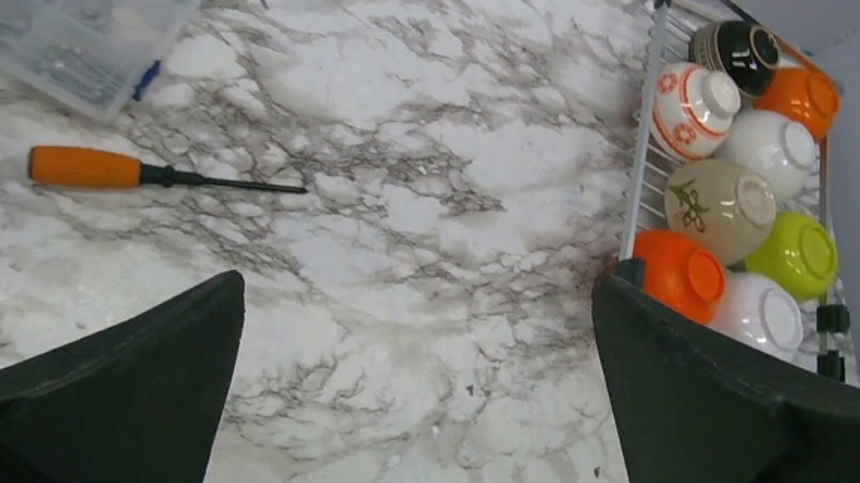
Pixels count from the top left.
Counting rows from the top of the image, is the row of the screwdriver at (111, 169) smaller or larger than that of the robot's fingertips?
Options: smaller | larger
smaller
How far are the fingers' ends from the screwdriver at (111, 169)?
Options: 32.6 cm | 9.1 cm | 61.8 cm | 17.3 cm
32.6 cm
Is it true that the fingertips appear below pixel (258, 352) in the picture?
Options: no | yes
no
